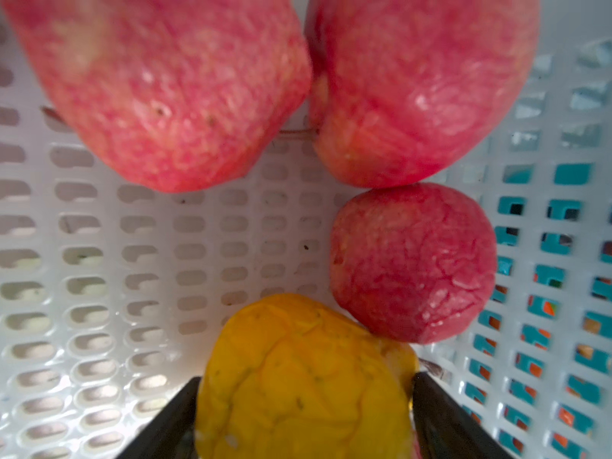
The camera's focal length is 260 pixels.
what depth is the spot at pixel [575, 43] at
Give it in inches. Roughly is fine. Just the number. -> 3
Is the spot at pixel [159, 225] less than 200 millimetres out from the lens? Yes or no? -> Yes
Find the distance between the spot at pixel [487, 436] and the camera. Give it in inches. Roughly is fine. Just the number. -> 2
